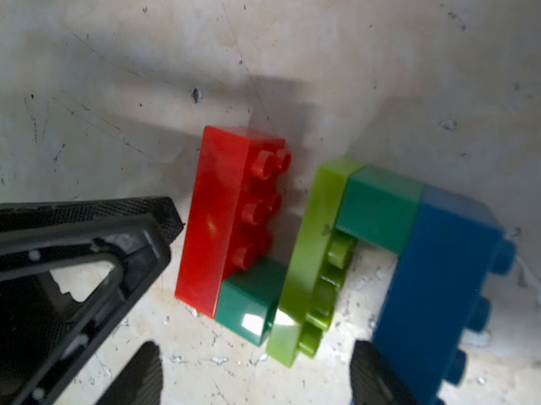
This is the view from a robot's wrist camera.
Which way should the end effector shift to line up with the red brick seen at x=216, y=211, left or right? The side of the gripper that the red brick seen at x=216, y=211 is on is the left.
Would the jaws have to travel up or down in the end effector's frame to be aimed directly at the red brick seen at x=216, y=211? In the gripper's own frame, the vertical direction toward the red brick seen at x=216, y=211 is up.
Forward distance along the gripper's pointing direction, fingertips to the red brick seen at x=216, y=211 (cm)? The approach depth from the fingertips to the red brick seen at x=216, y=211 is about 3.8cm.
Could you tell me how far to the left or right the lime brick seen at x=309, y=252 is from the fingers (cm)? The horizontal offset in the image from the tool tip to the lime brick seen at x=309, y=252 is 1.9cm right.
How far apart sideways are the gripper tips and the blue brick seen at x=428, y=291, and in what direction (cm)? The sideways correction needed to align the end effector with the blue brick seen at x=428, y=291 is 4.7cm right.
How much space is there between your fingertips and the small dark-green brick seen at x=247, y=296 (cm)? From the end effector fingertips to the small dark-green brick seen at x=247, y=296 it is 2.3cm.
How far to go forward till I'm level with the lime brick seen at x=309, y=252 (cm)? Along the tool axis, the lime brick seen at x=309, y=252 sits beyond the tool tip by 2.0cm.
